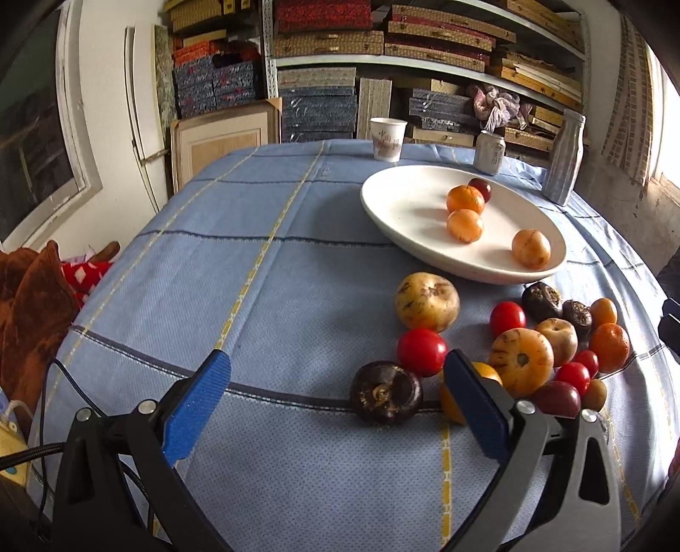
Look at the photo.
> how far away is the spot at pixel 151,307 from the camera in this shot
19.5 centimetres.
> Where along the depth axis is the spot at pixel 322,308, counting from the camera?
20.2 centimetres.
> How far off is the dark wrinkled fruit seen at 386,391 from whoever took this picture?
13.0 centimetres.
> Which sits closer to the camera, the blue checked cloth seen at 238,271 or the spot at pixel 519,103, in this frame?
The blue checked cloth seen at 238,271.
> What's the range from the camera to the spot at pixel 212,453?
11.5 centimetres.
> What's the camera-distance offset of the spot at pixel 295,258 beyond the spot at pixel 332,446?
12.3 centimetres.
